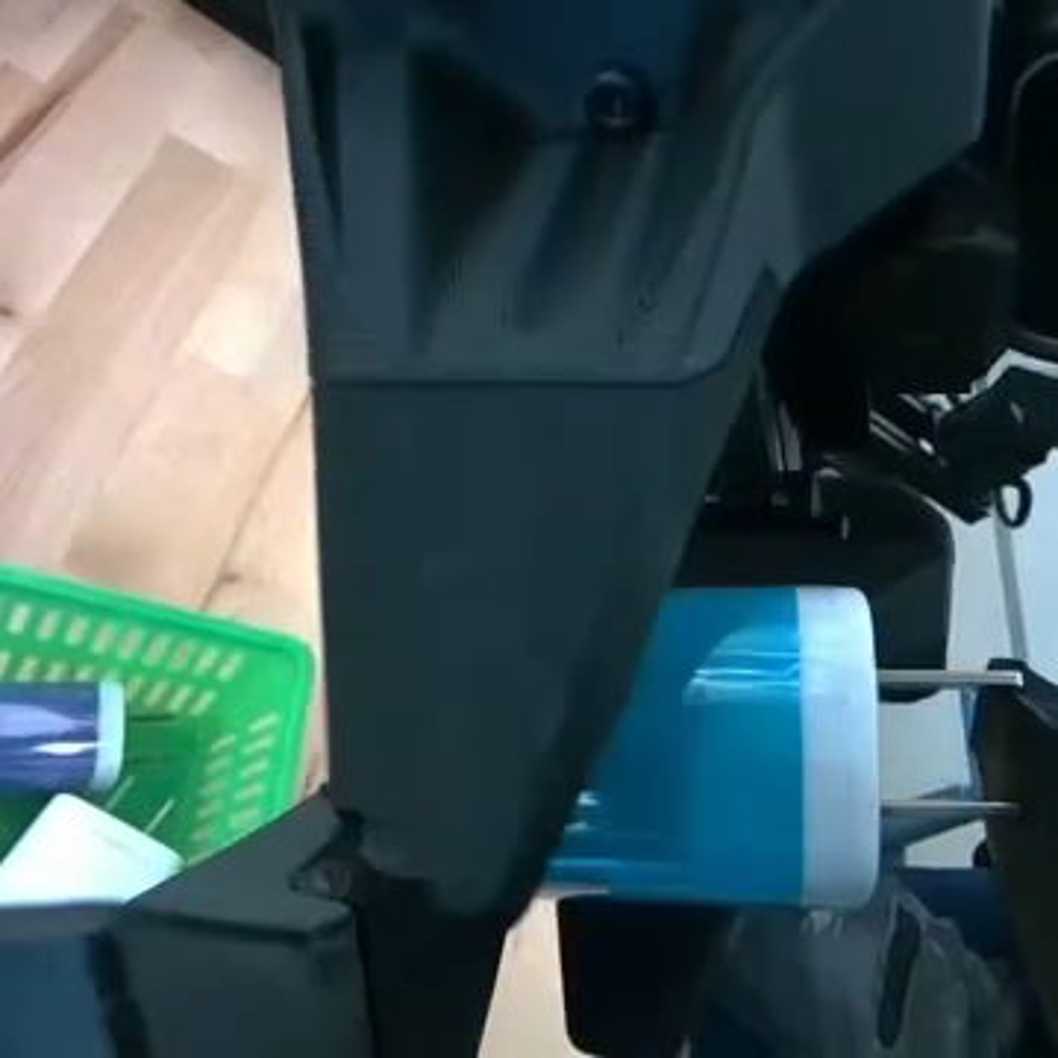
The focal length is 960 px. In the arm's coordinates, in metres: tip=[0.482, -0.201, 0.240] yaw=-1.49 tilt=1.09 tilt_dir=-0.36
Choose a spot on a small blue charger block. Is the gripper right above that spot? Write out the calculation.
Small blue charger block: at (727, 818)
Going straight down, the gripper lands at: (157, 976)
Gap right in the image ≈ -0.019 m (measured in the arm's xy plane; from this camera angle, the point appears right of the landing spot)
Gap up in the image ≈ -0.021 m (measured in the arm's xy plane; from this camera angle, the point appears above the landing spot)
Image right, in the arm's axes = (cos(yaw), sin(yaw)) = (cos(-1.49), sin(-1.49)) = (0.081, -0.997)
Image up, in the arm's axes = (-sin(yaw), cos(yaw)) = (0.997, 0.081)
Move = gap right · image right + gap up · image up = -0.019 · (0.081, -0.997) + (-0.021) · (0.997, 0.081) = (-0.022, 0.017) m
Target = tip + move = (0.482, -0.201) + (-0.022, 0.017) = (0.460, -0.184) m
Length of the move = √((-0.022)² + 0.017²) = 0.028 m
Lined up (within 0.02 m)? 0.028 ≥ 0.02, so no
